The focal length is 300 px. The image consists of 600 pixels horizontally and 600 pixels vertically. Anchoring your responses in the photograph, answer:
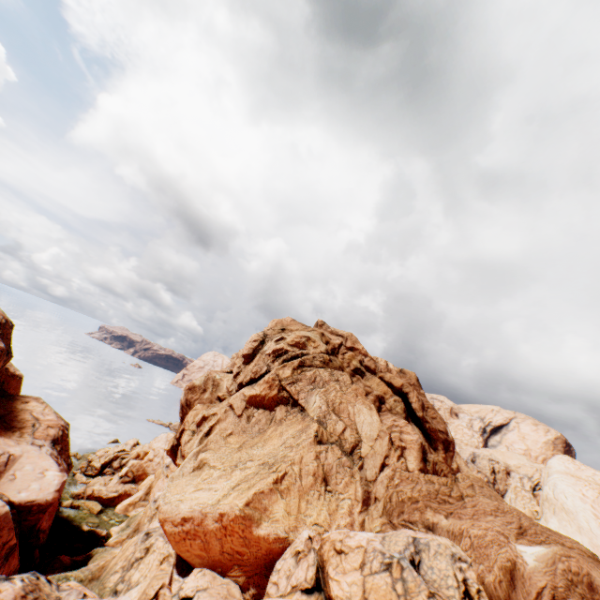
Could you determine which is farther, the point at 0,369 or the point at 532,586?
the point at 0,369

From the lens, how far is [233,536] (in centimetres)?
2306

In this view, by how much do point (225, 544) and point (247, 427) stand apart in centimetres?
961

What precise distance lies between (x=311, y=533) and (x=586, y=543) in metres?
22.2

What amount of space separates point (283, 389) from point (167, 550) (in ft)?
54.0

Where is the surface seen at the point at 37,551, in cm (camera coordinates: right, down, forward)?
(-2623, 2511, 2992)

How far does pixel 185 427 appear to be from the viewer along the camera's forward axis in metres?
35.5

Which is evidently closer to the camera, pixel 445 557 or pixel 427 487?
pixel 445 557

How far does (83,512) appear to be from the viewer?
4341cm

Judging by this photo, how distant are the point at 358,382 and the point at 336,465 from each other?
12479mm

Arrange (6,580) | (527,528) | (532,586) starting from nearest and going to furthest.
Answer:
(6,580) → (532,586) → (527,528)

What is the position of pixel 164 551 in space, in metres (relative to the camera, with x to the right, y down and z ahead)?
(-11.27, 20.94, 24.95)

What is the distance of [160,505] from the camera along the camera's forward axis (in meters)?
24.7

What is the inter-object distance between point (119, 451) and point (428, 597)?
61000 mm

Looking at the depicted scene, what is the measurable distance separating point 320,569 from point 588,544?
2203 centimetres

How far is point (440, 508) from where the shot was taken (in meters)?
24.5

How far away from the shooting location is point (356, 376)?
3906cm

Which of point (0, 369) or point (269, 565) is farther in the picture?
point (0, 369)

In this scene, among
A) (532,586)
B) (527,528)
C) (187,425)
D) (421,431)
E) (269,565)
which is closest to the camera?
(532,586)

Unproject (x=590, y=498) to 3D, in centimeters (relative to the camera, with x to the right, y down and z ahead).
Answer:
(2530, 1729, 2616)

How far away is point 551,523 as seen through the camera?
2670cm

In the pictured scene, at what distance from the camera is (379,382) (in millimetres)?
39219

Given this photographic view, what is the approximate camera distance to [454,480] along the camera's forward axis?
29328mm
